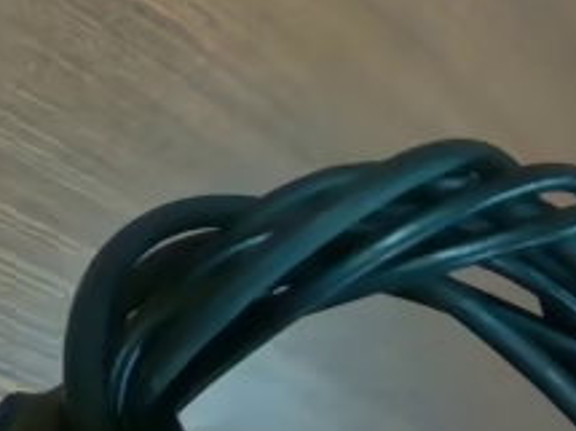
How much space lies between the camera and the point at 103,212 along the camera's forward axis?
27.3 cm

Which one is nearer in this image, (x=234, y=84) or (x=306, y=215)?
(x=306, y=215)

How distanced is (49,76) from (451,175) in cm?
16.8

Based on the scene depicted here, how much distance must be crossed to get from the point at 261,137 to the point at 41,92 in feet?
0.287

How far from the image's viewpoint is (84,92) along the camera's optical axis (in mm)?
265

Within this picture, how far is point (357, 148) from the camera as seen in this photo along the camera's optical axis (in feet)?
1.135

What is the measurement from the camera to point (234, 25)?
0.992 ft

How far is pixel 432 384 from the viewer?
38.4 centimetres

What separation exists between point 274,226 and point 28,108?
162 millimetres

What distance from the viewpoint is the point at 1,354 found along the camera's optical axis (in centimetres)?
25.4

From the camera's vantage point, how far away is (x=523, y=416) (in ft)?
1.400

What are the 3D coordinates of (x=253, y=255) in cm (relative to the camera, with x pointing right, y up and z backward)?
(-0.5, -0.5, -10.9)

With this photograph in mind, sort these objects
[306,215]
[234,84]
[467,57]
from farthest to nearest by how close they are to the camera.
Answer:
[467,57] > [234,84] > [306,215]

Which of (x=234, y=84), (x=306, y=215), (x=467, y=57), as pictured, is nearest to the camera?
(x=306, y=215)

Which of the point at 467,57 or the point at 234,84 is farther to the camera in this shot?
the point at 467,57

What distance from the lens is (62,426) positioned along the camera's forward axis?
8.4 centimetres

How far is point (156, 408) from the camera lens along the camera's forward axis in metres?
0.093

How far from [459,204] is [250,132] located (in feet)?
0.651

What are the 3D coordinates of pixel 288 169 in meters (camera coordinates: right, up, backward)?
(-0.001, 0.017, -0.323)

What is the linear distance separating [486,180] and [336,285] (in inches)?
1.01

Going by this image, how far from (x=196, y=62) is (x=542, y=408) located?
24.5 centimetres

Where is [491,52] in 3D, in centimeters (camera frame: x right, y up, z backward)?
(8.5, 7.1, -39.5)
